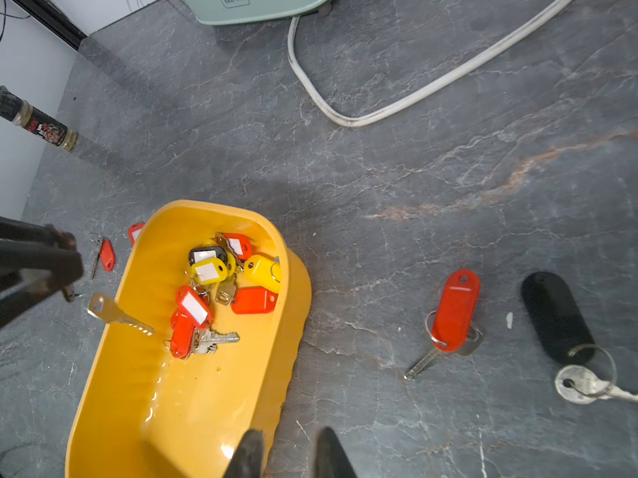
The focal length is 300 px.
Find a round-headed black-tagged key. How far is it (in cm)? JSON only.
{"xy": [563, 331], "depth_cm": 16.0}
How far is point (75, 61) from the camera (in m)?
0.633
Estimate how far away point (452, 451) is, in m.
0.176
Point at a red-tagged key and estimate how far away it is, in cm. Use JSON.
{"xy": [191, 304], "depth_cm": 28.5}
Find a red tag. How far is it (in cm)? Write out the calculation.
Position in the image: (459, 298)
Opposite edges: (443, 351), (467, 270)
Size in pixels = √((467 - 443)² + (351 - 270)²) = 84 px
Real size ≈ 4.9 cm
Distance from the camera = focal length × real size / size in pixels = 300 × 4.9 / 84 = 17.5 cm
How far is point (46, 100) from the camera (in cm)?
62.2
